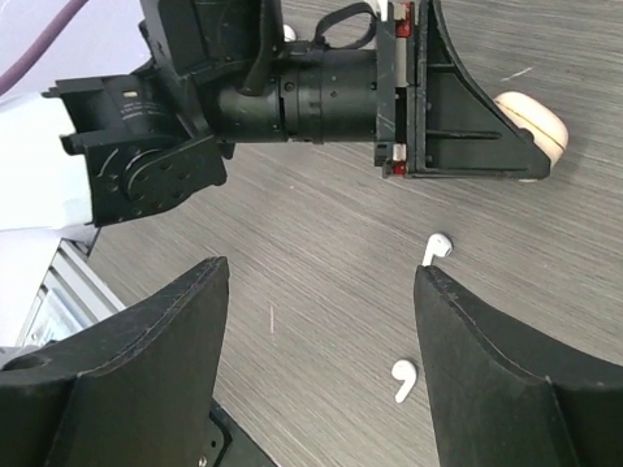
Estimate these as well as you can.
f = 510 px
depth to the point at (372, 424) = 394 millimetres
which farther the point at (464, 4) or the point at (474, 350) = the point at (464, 4)
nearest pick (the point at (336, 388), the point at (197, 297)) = the point at (197, 297)
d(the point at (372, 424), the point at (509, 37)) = 317 millimetres
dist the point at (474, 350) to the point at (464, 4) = 396 millimetres
